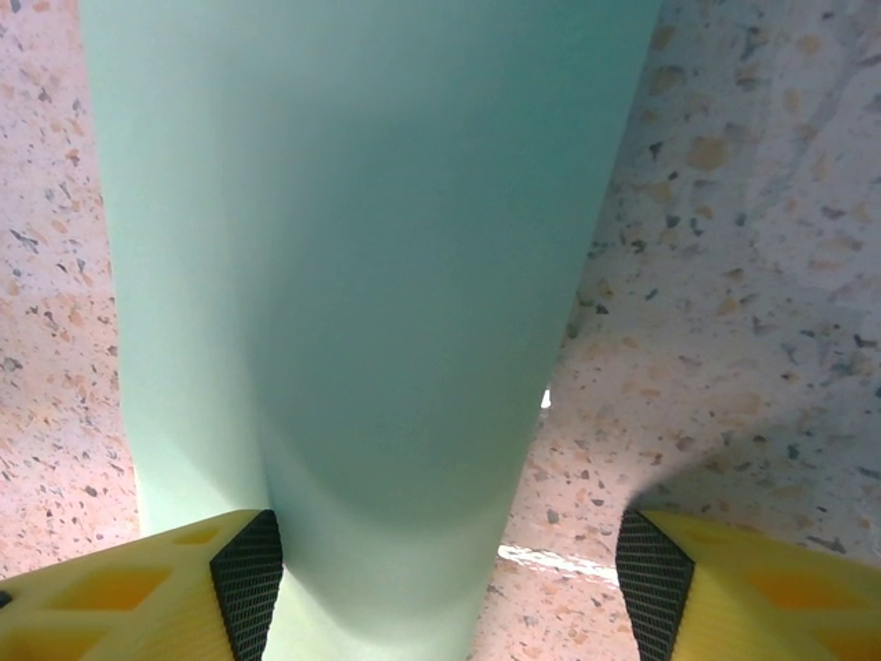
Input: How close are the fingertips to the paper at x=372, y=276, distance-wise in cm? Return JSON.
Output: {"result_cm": 4.8}
